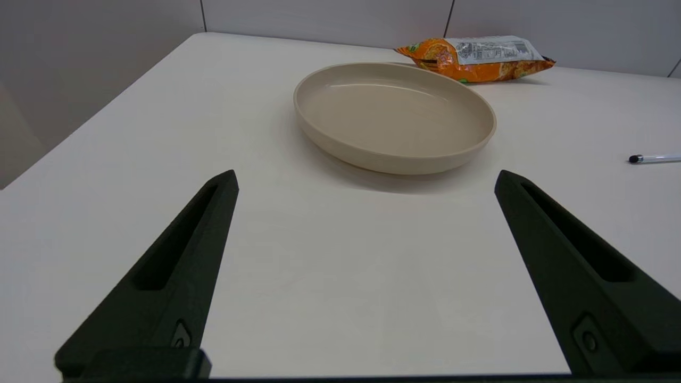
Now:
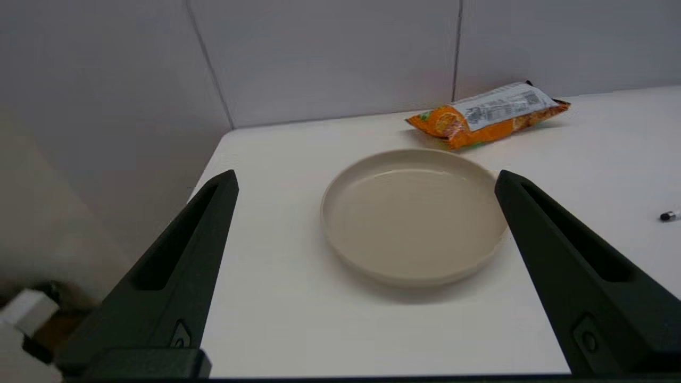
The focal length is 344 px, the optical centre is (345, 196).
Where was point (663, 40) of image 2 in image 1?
[642, 24]
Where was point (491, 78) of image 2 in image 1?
[483, 29]
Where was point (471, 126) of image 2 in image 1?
[460, 60]
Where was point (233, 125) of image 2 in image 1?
[206, 28]
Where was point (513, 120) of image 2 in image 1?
[500, 65]
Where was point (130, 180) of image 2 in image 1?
[73, 69]
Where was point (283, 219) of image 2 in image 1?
[249, 106]
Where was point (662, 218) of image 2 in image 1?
[630, 160]
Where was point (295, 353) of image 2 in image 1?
[243, 214]
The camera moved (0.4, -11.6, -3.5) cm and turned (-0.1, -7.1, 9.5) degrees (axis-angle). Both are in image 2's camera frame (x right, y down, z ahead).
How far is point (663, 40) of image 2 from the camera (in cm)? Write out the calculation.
Same point in image 1: (642, 24)
Lens distortion: small
With the camera's turn undone = (642, 24) rotated by (0.1, 7.1, -9.5) degrees = (687, -54)
Parallax in y = -54 − 40 = -94 px
Pixels from centre = -54 − 196 = -250 px
Depth = (focal length × move down − pixels from centre × move ahead) / parallax = (344 × (-11.6) − (-250) × (-3.5)) / (-94) = (-3990.4 − 875) / (-94) = -4865.4 / (-94) = 51.8 cm
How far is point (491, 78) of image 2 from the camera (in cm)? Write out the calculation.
Same point in image 1: (483, 29)
Lens distortion: small
With the camera's turn undone = (483, 29) rotated by (0.1, 7.1, -9.5) degrees = (503, -6)
Parallax in y = -6 − 78 = -84 px
Pixels from centre = -6 − 196 = -202 px
Depth = (focal length × move down − pixels from centre × move ahead) / parallax = (344 × (-11.6) − (-202) × (-3.5)) / (-84) = (-3990.4 − 707) / (-84) = -4697.4 / (-84) = 55.9 cm
